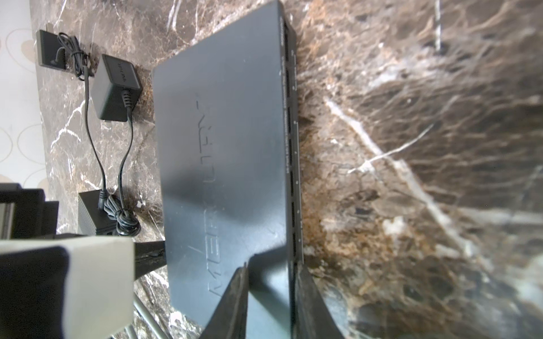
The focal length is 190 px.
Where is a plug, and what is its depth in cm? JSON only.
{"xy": [116, 76], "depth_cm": 17.5}
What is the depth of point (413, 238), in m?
0.079
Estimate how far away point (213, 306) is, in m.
0.110
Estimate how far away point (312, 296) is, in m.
0.072
